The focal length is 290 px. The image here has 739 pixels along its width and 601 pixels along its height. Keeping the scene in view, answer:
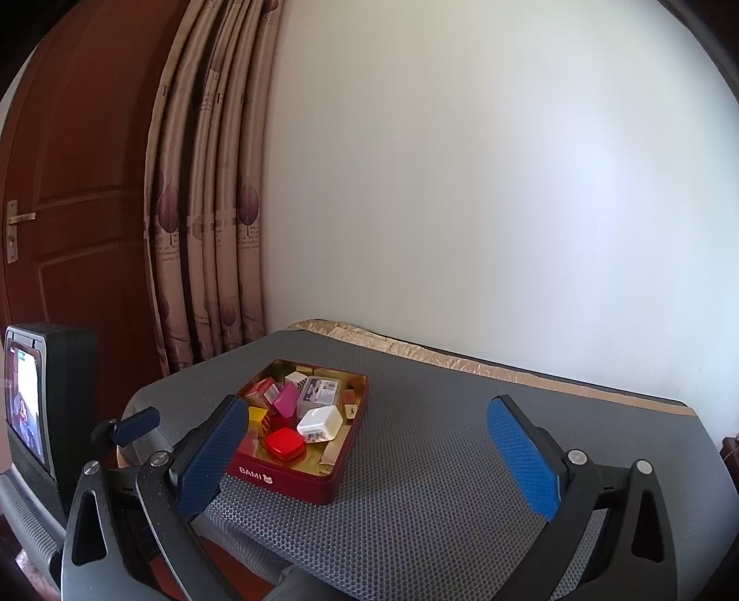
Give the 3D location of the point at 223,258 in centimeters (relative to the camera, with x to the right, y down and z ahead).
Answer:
(-47.4, -18.0, 83.6)

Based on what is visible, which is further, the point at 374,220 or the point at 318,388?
the point at 374,220

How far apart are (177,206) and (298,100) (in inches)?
20.33

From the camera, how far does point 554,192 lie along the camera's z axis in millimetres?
488

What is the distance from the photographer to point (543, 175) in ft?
1.61

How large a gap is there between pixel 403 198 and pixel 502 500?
659 millimetres

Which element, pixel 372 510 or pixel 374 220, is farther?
pixel 374 220

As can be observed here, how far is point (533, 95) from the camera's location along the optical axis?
0.43 metres

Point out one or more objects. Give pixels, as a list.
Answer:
- door (69, 185)

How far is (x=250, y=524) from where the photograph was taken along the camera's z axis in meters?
0.23

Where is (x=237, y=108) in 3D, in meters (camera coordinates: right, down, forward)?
(-0.434, -0.681, 0.692)

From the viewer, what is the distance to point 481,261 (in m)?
0.62

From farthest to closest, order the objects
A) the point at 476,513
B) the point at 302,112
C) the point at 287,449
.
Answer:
the point at 302,112 → the point at 287,449 → the point at 476,513

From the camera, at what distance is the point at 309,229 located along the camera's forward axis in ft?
2.72

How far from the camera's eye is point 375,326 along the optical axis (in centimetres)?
80.3

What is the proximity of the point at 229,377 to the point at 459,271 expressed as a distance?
0.56 m

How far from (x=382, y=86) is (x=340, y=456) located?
84.0cm

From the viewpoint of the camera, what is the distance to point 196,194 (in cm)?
68.7
